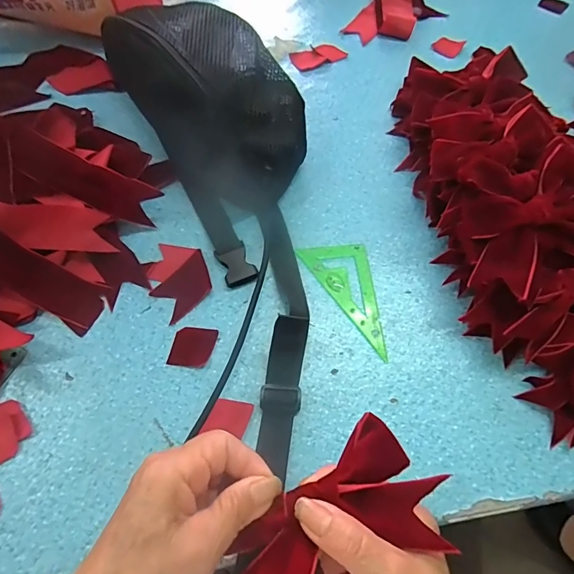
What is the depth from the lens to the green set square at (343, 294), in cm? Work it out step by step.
Edge pixels: (297, 249), (388, 359)
Actual size across the line of sight: about 12.8 cm
Apparent size = sqrt((388 - 297)^2 + (359 - 249)^2) = 143 px
Focal length: about 410 px
Depth = focal length * actual size / apparent size = 410 * 12.8 / 143 = 36.7 cm
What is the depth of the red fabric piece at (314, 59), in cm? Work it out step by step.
Edge pixels: (293, 65), (344, 51)
Actual size across the line of sight: about 6.6 cm
Apparent size = sqrt((344 - 293)^2 + (65 - 51)^2) = 53 px
Depth = focal length * actual size / apparent size = 410 * 6.6 / 53 = 51.1 cm
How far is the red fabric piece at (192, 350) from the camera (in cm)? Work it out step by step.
Edge pixels: (167, 364), (217, 331)
Actual size across the line of sight: about 5.0 cm
Apparent size = sqrt((217 - 167)^2 + (364 - 331)^2) = 60 px
Depth = focal length * actual size / apparent size = 410 * 5.0 / 60 = 34.2 cm
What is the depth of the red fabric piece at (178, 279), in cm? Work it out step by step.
Edge pixels: (171, 245), (171, 325)
Actual size across the line of sight: about 7.1 cm
Apparent size = 325 - 245 = 80 px
Depth = focal length * actual size / apparent size = 410 * 7.1 / 80 = 36.4 cm
